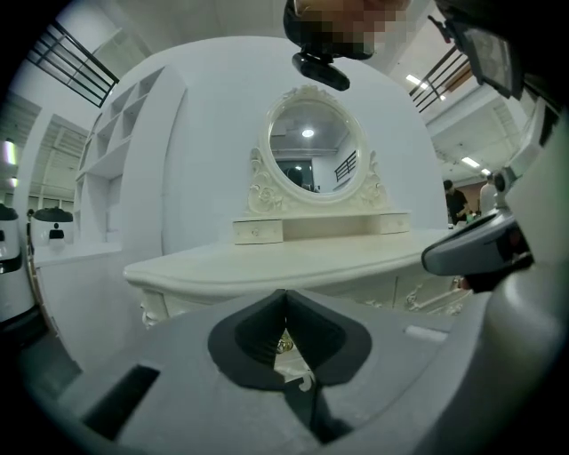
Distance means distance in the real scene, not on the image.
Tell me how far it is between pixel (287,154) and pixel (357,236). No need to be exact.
Approx. 49 centimetres
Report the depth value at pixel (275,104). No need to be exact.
Approx. 56 centimetres
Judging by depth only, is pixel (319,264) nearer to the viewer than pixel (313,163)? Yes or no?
Yes
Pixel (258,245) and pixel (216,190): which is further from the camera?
Pixel (216,190)
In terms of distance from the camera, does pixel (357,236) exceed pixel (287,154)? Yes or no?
No
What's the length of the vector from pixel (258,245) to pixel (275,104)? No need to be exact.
Approx. 72 centimetres
